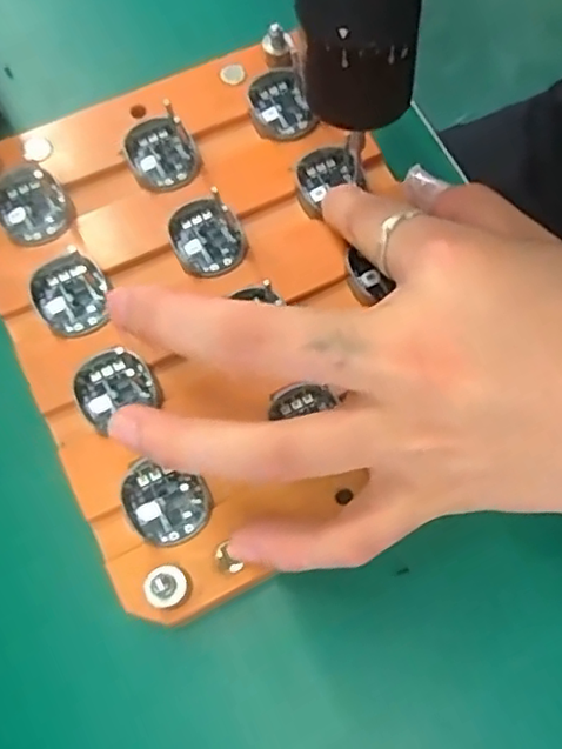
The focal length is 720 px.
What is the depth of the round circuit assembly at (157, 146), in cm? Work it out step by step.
Opposite edges: (141, 121), (182, 186)
True size ≈ 2.9 cm
Apparent size = sqrt((182 - 141)^2 + (186 - 121)^2) = 77 px
Distance from the camera = focal length * true size / apparent size = 720 * 2.9 / 77 = 27.1 cm
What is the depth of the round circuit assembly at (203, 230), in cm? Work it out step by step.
Opposite edges: (191, 201), (223, 274)
True size ≈ 2.9 cm
Apparent size = sqrt((223 - 191)^2 + (274 - 201)^2) = 80 px
Distance from the camera = focal length * true size / apparent size = 720 * 2.9 / 80 = 26.1 cm
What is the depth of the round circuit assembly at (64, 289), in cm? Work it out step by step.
Opposite edges: (71, 252), (70, 337)
True size ≈ 3.0 cm
Apparent size = sqrt((71 - 70)^2 + (337 - 252)^2) = 85 px
Distance from the camera = focal length * true size / apparent size = 720 * 3.0 / 85 = 25.4 cm
